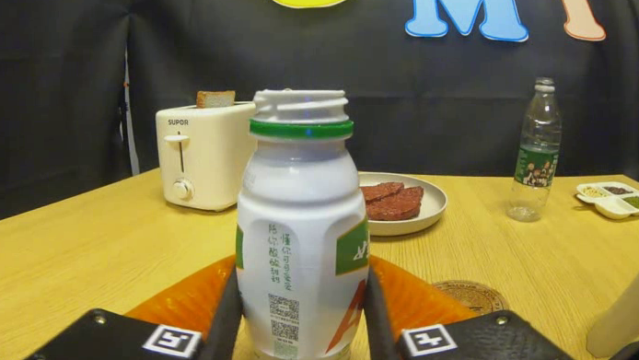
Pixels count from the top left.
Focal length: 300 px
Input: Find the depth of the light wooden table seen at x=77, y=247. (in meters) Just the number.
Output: 0.245
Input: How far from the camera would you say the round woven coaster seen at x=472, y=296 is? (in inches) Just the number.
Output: 8.3
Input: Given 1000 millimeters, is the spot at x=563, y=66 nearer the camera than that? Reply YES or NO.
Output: YES
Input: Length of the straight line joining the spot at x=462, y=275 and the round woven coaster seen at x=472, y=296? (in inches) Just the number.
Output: 1.6
